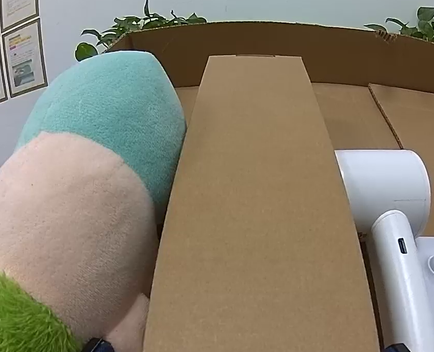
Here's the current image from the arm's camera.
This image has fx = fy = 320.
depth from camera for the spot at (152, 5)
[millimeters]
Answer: The spot at (152, 5) sits about 946 mm away.
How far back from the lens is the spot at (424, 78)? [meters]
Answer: Its depth is about 0.295 m.
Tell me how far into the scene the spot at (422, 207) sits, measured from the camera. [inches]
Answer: Close to 5.5 in.
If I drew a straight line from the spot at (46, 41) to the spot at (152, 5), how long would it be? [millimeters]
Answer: It comes to 426 mm.
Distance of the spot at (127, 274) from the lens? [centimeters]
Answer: The camera is 10.7 cm from the spot at (127, 274).
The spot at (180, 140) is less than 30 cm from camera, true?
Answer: yes
